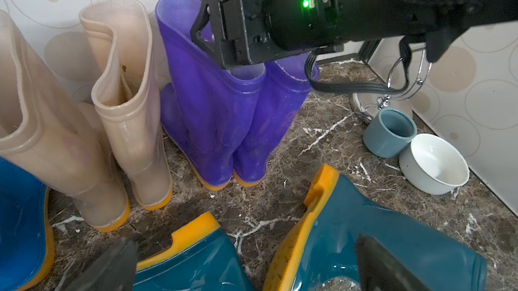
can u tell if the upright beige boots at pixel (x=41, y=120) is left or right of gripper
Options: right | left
left
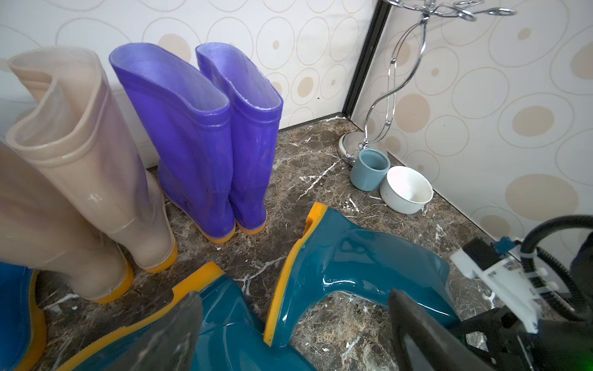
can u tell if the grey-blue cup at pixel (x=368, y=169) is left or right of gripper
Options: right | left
right
